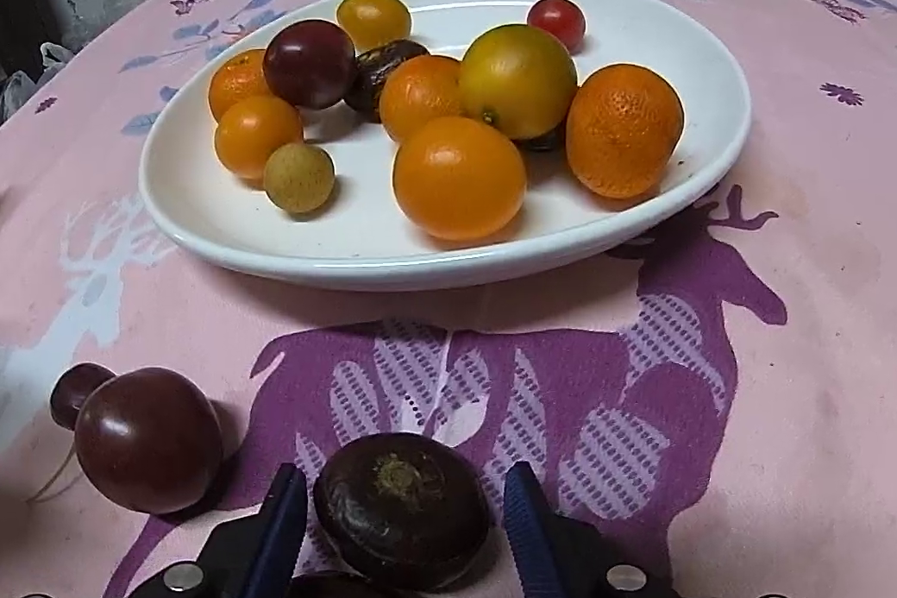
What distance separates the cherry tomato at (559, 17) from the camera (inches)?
8.5 in
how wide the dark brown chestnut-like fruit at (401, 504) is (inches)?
1.5 in
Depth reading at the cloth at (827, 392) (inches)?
4.6 in
